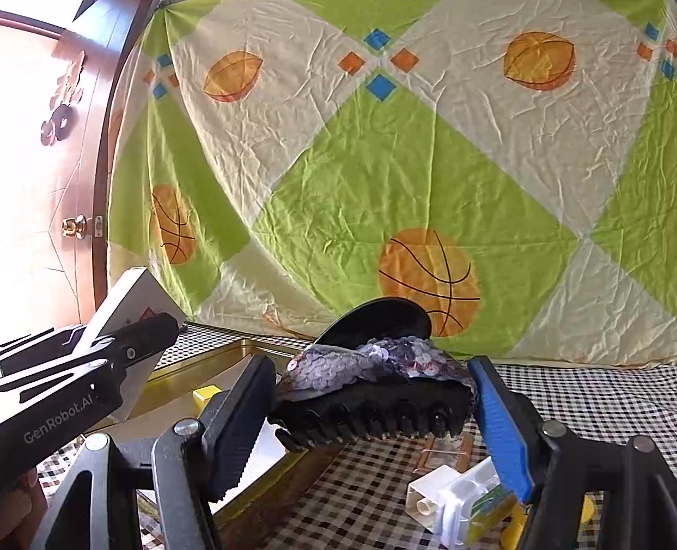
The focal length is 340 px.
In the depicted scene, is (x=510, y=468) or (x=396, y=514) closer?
(x=510, y=468)

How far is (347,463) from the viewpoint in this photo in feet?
0.858

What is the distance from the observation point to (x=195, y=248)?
2.051ft

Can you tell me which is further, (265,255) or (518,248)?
(265,255)

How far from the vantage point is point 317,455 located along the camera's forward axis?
238 mm

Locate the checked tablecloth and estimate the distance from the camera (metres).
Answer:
(636, 419), 0.250 metres

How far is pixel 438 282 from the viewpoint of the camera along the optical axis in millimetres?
474

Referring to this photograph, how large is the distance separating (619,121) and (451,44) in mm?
306

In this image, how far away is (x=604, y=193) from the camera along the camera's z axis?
0.375 meters

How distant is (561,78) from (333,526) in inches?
25.02

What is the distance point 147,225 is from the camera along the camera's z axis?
0.659m

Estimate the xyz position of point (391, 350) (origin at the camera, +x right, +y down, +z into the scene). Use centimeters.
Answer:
(1.8, 2.6, 11.0)

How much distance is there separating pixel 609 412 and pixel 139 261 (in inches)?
36.52

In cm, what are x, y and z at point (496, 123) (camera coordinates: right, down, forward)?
(23.2, -22.8, 42.3)

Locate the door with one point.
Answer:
(86, 133)

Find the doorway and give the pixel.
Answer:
(10, 159)

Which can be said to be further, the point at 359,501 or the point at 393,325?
the point at 359,501

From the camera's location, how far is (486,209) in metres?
0.441

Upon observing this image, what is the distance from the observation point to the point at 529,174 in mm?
415

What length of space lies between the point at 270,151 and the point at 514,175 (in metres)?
0.396
